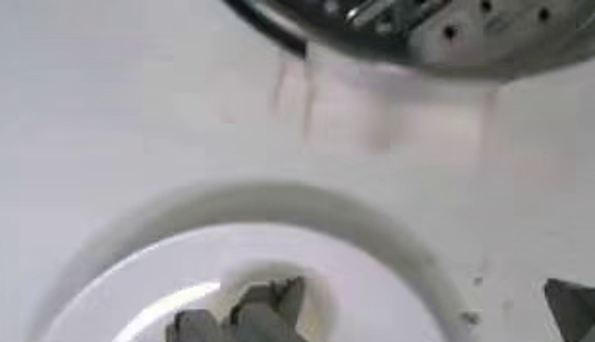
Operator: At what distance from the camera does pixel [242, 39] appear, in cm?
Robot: about 46.4 centimeters
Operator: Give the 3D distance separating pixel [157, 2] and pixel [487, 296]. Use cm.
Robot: about 32.3 centimeters
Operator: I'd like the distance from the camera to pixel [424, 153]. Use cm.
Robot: about 47.1 centimeters
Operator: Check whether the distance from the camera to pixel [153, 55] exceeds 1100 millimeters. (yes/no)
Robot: no
